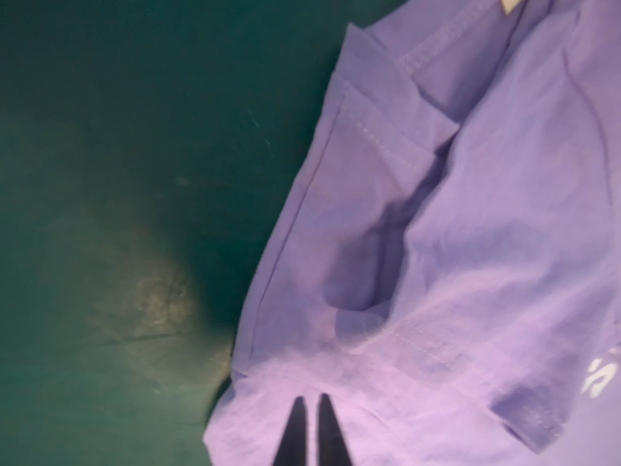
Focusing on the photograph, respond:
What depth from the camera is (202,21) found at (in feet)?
0.273

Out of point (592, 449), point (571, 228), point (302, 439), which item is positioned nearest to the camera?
point (302, 439)

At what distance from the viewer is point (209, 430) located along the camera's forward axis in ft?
0.370

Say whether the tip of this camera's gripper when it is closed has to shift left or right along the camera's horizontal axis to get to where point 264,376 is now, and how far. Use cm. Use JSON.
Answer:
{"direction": "left", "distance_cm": 2.0}

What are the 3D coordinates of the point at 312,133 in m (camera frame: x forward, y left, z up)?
(0.097, -0.001, 0.033)

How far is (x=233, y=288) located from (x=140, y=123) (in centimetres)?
6.1

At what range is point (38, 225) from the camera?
0.278 ft

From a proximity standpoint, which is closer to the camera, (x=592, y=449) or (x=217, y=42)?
(x=217, y=42)

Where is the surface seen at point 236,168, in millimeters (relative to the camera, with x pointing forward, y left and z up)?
(94, 26, 21)

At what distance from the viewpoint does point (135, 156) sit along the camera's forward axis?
87mm

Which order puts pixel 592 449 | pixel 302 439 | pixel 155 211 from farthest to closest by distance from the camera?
pixel 592 449, pixel 155 211, pixel 302 439

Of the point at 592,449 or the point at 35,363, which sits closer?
the point at 35,363

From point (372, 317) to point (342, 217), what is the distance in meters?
0.040

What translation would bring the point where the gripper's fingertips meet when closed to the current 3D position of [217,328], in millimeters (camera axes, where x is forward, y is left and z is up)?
(14, 38, 20)

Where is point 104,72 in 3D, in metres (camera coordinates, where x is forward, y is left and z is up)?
(0.081, 0.061, 0.044)

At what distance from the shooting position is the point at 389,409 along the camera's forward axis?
131 millimetres

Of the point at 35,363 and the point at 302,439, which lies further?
the point at 35,363

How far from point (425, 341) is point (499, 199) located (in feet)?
0.224

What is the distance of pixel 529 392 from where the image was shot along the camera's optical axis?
14.5 cm

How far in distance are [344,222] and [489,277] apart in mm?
72

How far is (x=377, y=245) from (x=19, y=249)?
0.125 metres

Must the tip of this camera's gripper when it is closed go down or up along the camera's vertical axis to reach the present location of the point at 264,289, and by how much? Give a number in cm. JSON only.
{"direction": "up", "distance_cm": 3.4}

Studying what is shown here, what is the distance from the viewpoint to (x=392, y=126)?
0.323 ft

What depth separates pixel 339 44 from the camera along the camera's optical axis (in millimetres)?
93

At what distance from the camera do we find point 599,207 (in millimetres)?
129

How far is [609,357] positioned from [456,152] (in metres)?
0.189

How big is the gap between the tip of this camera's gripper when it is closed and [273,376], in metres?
0.027
